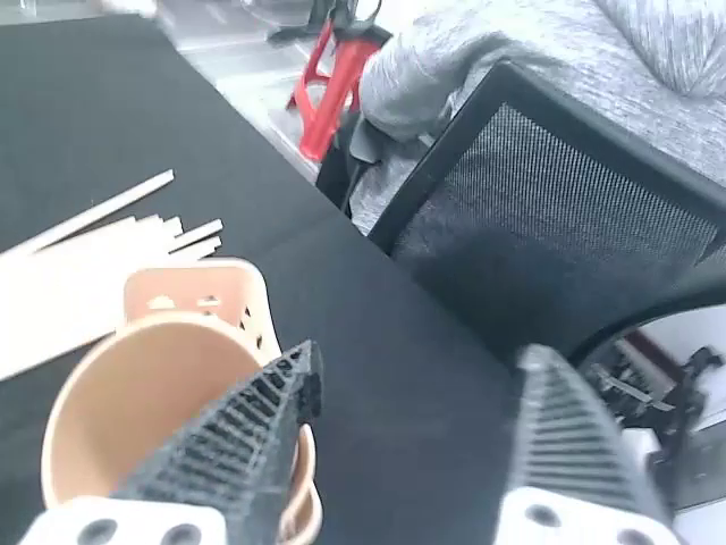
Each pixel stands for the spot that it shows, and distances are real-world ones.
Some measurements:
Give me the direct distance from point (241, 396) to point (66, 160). about 17.8 inches
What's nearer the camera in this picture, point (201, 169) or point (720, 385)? point (201, 169)
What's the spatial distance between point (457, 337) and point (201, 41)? about 69.5 inches
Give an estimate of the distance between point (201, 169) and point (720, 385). about 49.9 inches
